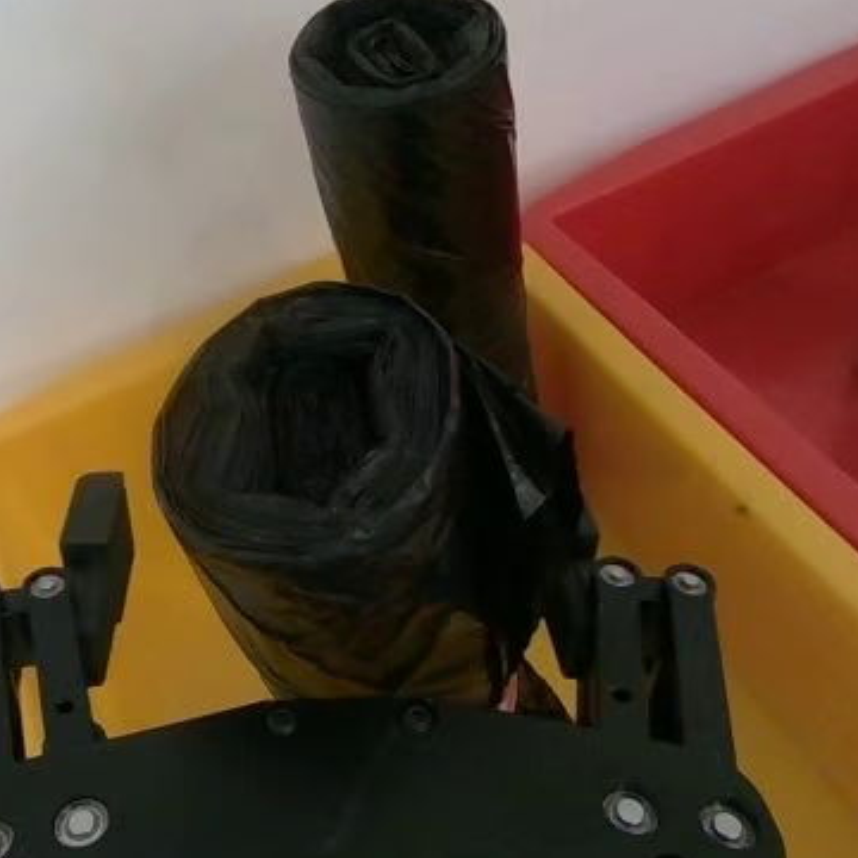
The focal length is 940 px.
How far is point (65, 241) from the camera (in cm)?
26.3
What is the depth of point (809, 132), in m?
0.306
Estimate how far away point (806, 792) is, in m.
0.219
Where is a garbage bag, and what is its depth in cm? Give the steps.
Location: (401, 77)
Endpoints: (323, 200), (515, 181)
Apparent size = √((515 - 323)² + (200 - 181)²) = 193 px
True size ≈ 3.9 cm
Distance from the camera = focal length × true size / apparent size = 940 × 3.9 / 193 = 19.0 cm
